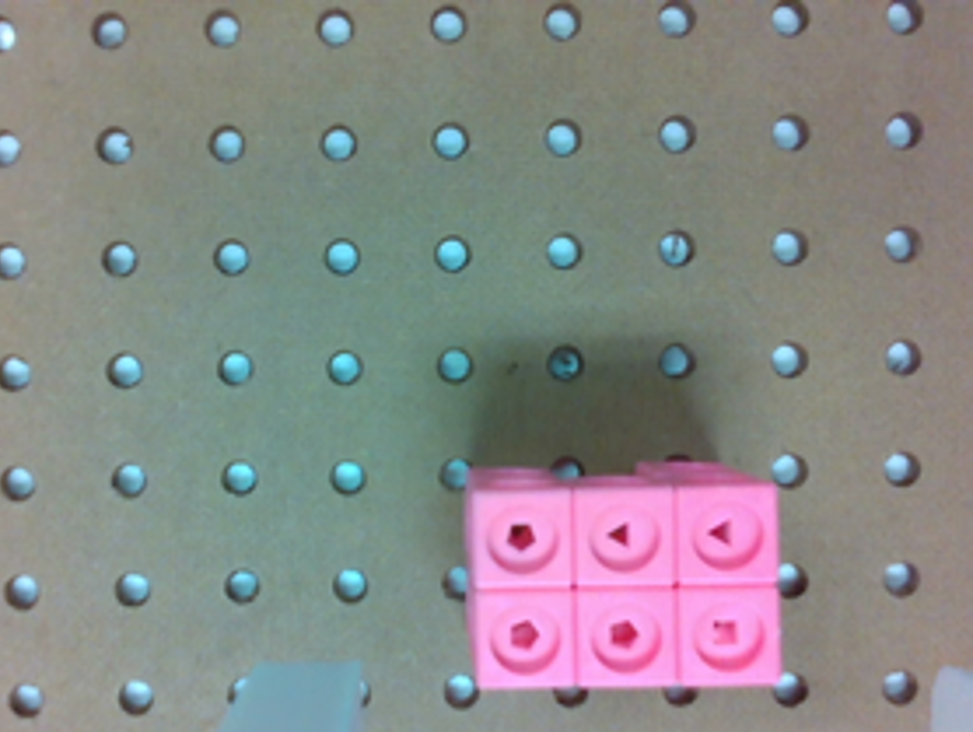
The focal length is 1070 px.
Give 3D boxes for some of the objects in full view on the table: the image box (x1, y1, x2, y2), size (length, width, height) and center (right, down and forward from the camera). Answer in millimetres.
pink plastic block: [466, 469, 574, 588]; [20, 20, 40]; [5, 32, 226] mm

